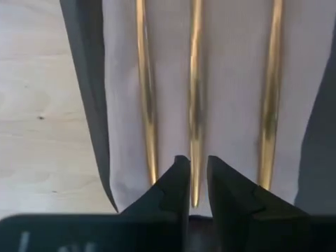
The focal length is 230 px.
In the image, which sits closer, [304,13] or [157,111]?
[304,13]

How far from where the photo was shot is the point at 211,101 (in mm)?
128

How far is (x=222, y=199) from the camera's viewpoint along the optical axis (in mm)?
83

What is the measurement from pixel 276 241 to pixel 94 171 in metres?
0.157

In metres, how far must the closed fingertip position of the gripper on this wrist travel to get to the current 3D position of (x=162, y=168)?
0.043

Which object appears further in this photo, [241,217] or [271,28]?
[271,28]

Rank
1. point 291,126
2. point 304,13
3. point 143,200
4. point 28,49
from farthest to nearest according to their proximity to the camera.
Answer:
point 28,49, point 291,126, point 304,13, point 143,200

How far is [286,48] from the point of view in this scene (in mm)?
110

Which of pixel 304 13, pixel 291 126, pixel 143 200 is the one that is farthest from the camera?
pixel 291 126

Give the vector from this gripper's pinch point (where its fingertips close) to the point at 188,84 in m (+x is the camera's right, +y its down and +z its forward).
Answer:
(-0.005, -0.042, 0.019)

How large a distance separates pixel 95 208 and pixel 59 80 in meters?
0.111

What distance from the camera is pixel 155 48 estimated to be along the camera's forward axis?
12.5 cm

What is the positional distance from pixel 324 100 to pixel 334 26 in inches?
1.44

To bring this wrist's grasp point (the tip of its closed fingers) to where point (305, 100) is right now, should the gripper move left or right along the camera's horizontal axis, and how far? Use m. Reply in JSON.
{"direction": "right", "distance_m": 0.058}

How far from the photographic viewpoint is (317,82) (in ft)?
0.371

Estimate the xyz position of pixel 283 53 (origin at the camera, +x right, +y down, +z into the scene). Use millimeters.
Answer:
(58, -37, 111)

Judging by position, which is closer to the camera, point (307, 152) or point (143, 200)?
point (143, 200)

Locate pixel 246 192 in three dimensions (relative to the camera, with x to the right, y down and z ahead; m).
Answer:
(0.023, 0.020, 0.065)

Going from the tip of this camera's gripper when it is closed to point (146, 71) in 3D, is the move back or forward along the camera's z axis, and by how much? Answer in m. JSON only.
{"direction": "forward", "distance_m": 0.021}

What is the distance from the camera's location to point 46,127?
0.178m

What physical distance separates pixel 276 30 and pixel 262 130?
0.174 ft

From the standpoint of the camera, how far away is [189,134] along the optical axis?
136 millimetres

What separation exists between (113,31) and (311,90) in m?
0.111

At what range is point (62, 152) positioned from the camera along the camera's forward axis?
183 mm

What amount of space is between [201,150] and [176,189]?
0.239 ft

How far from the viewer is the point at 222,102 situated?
4.98 inches

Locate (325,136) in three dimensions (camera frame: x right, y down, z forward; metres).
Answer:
(0.088, 0.006, 0.121)
